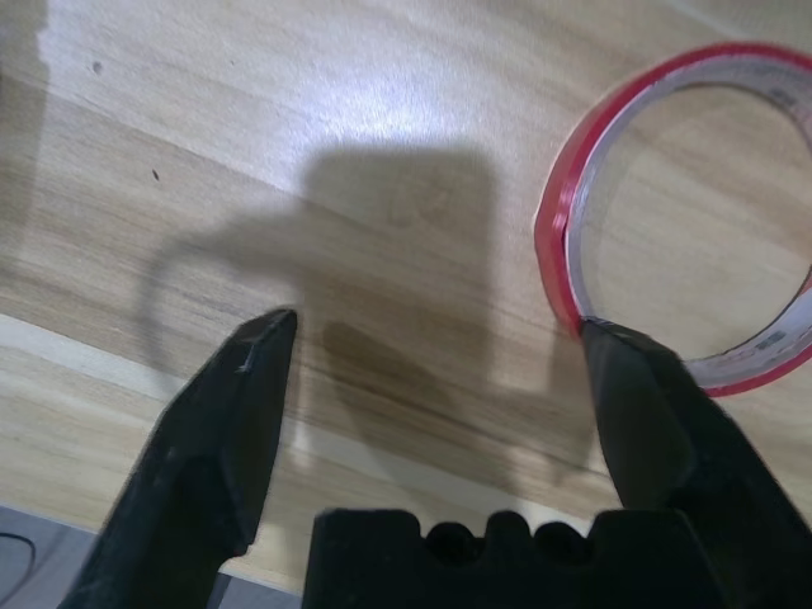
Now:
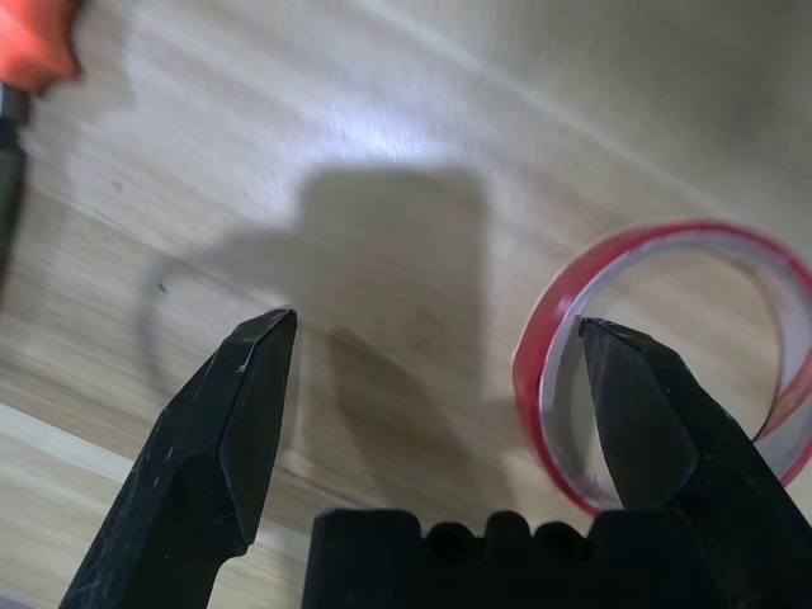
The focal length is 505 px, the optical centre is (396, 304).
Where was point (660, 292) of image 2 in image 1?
[686, 139]
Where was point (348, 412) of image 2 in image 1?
[364, 295]
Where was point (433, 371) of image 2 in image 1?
[450, 243]
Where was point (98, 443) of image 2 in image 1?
[107, 349]
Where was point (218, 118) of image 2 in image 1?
out of view
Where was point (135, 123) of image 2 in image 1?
out of view
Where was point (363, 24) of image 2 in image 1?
out of view
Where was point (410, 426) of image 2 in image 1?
[431, 306]
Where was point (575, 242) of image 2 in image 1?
[592, 90]
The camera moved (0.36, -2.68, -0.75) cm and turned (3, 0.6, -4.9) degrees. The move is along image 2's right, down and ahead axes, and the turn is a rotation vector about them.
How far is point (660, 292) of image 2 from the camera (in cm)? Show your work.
Match in image 1: (686, 139)
Lens distortion: small
Corrected for the turn = (686, 139) rotated by (-3, -0.6, 4.9) degrees = (687, 193)
Shift in y = 193 - 292 = -99 px
Pixels from centre = 193 - 304 = -111 px
Depth = (focal length * move down - pixels from centre * move ahead) / shift = (505 * (-2.68) - (-111) * (-0.75)) / (-99) = (-1353.4 - 83.25) / (-99) = -1436.65 / (-99) = 14.5 cm
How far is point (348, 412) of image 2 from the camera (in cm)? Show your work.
Match in image 1: (364, 295)
Lens distortion: small
Corrected for the turn = (364, 295) rotated by (-3, -0.6, 4.9) degrees = (358, 318)
Shift in y = 318 - 412 = -94 px
Pixels from centre = 318 - 304 = 14 px
Depth = (focal length * move down - pixels from centre * move ahead) / shift = (505 * (-2.68) - 14 * (-0.75)) / (-94) = (-1353.4 - (-10.5)) / (-94) = -1342.9 / (-94) = 14.3 cm
